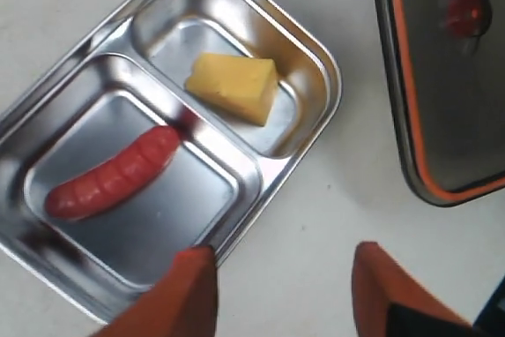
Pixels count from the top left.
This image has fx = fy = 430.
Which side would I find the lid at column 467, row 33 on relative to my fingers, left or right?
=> The answer is right.
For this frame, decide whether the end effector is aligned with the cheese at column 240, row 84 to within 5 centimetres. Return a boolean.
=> true
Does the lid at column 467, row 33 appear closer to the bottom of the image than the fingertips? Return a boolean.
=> False.
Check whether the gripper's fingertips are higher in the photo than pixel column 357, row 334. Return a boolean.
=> True.
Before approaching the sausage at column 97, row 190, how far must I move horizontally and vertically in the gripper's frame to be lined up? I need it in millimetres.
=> Shift 119 millimetres left and 44 millimetres down.
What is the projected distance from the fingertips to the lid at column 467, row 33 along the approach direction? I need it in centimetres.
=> 18.7 centimetres along the approach axis.
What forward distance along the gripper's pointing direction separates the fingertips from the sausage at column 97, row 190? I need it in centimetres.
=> About 15.4 centimetres along the axis.
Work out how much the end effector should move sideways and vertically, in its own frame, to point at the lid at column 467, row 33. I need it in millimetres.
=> It's 116 millimetres right and 50 millimetres up in the gripper's frame.
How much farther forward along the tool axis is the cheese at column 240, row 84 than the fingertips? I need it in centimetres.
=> About 20.7 centimetres, forward only.
